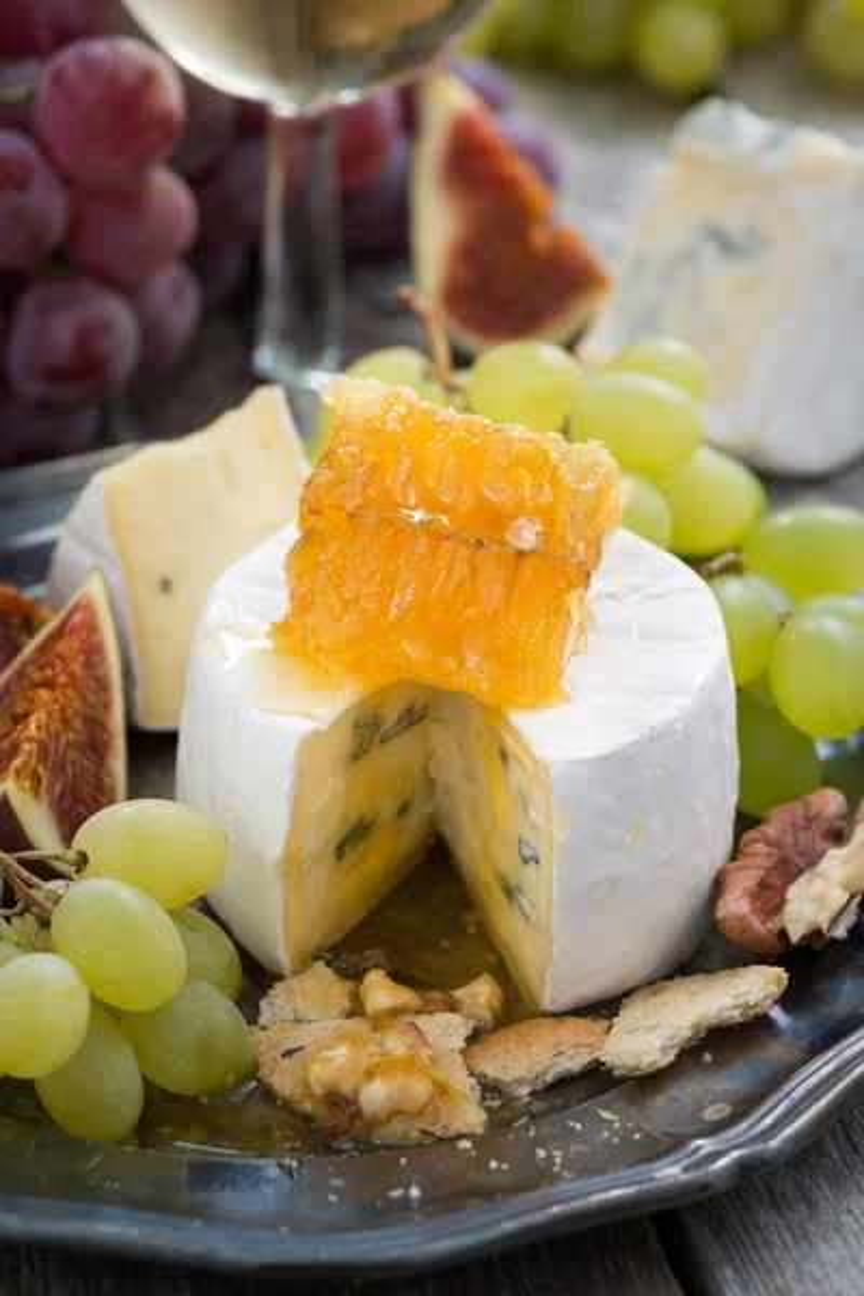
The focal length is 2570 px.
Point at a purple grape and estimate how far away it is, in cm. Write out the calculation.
Position in the image: (109, 111)
Edges: (61, 169), (156, 50)
Apparent size = √((156 − 61)² + (169 − 50)²) = 152 px
Actual size ≈ 2.9 cm
Depth = focal length × actual size / apparent size = 2570 × 2.9 / 152 = 49.0 cm
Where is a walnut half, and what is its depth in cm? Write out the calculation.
Position in the image: (791, 875)
Edges: (737, 945), (847, 806)
Apparent size = √((847 − 737)² + (945 − 806)²) = 177 px
Actual size ≈ 2.6 cm
Depth = focal length × actual size / apparent size = 2570 × 2.6 / 177 = 37.8 cm
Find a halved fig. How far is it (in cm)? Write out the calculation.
Position in the image: (491, 232)
Edges: (424, 87), (547, 340)
Apparent size = √((547 − 424)² + (340 − 87)²) = 281 px
Actual size ≈ 6.3 cm
Depth = focal length × actual size / apparent size = 2570 × 6.3 / 281 = 57.6 cm
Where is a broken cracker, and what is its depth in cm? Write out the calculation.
Position in the image: (685, 1016)
Edges: (601, 1055), (785, 973)
Apparent size = √((785 − 601)² + (1055 − 973)²) = 201 px
Actual size ≈ 2.8 cm
Depth = focal length × actual size / apparent size = 2570 × 2.8 / 201 = 35.8 cm
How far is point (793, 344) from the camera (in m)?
0.516
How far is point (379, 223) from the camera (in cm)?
60.8
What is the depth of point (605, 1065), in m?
0.364
